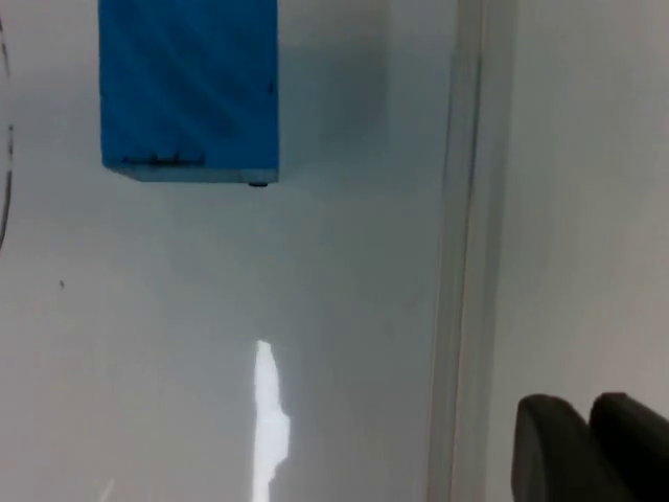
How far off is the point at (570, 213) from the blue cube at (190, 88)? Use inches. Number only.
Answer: 5.8
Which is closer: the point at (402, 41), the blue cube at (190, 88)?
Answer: blue cube at (190, 88)
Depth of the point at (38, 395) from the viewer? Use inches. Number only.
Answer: 9.2
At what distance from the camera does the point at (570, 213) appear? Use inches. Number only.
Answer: 9.7
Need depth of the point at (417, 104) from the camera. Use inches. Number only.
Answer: 9.4
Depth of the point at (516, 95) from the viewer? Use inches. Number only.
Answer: 9.6
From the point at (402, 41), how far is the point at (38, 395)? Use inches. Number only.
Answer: 7.4
